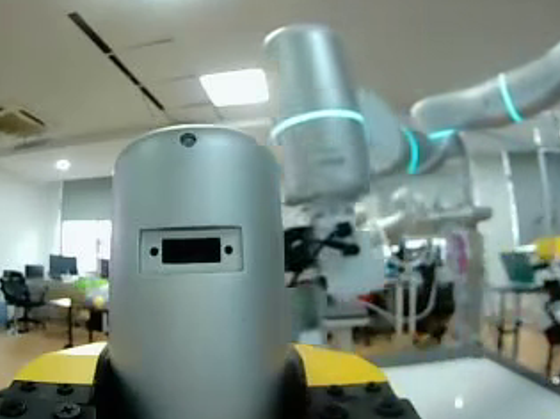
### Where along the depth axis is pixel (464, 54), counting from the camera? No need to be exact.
Roughly 290 cm.

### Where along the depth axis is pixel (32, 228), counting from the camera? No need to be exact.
Roughly 498 cm.

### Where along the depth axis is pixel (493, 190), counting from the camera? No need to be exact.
Roughly 475 cm.

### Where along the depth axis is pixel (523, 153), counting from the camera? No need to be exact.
Roughly 457 cm.

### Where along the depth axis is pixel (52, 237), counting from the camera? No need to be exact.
Roughly 538 cm.

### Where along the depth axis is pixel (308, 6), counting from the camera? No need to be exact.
Roughly 234 cm.

